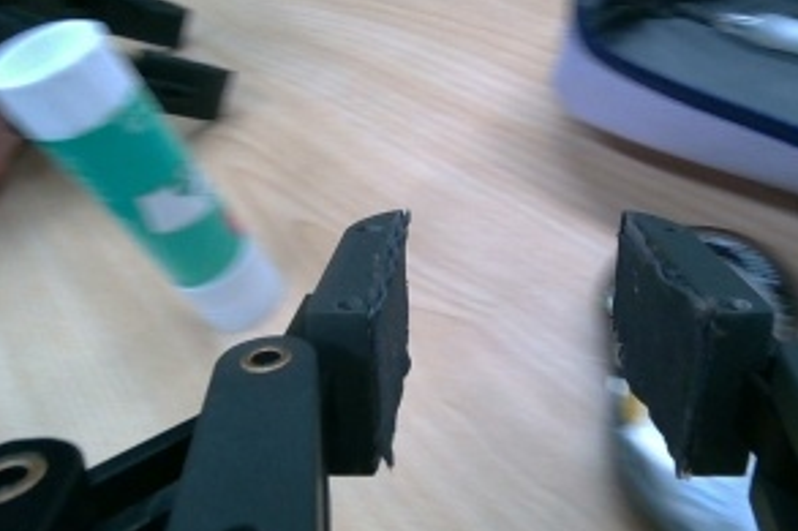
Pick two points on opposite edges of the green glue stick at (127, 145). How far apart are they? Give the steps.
Actual size ≈ 9.7 cm
Edges: (19, 37), (278, 298)
Apparent size = √((278 - 19)² + (298 - 37)²) = 368 px
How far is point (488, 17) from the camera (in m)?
0.281
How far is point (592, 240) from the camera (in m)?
0.183
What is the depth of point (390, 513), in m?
0.142
